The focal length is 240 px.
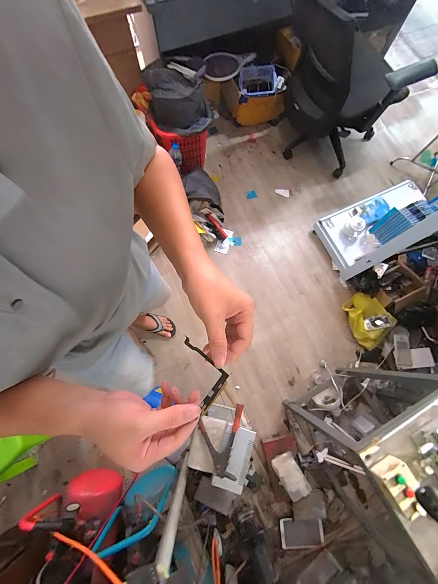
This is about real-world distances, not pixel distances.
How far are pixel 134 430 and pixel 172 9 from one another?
5.270 feet

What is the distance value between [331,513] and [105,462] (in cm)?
113.8

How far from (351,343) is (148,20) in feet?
6.22

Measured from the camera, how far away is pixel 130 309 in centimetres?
59.8

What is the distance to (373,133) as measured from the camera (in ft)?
5.63

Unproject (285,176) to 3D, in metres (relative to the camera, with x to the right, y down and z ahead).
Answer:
(0.463, -0.803, 1.687)

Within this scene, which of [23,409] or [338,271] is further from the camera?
[338,271]

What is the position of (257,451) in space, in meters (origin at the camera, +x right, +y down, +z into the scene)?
(0.197, 0.823, 1.250)

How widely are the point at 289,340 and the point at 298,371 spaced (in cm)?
18.1

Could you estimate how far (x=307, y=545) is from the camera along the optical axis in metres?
1.14

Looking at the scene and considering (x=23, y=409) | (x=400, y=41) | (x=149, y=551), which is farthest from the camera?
(x=400, y=41)

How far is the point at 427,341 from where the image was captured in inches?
53.50

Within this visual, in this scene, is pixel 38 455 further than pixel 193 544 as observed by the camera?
Yes

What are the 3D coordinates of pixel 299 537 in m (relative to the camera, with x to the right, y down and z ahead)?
(0.382, 1.164, 1.151)

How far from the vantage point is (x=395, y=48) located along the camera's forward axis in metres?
1.80

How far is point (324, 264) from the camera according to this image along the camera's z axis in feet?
5.03

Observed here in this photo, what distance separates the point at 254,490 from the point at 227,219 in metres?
1.50

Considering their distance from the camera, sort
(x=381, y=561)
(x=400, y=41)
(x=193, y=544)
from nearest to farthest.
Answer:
(x=193, y=544) → (x=381, y=561) → (x=400, y=41)

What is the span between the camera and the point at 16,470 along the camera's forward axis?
107.9 centimetres

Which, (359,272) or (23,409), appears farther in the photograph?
(359,272)

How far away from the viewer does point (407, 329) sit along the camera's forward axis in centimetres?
136.1

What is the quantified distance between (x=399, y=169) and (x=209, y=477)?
2.23 m

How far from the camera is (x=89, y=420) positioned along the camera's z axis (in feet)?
0.95
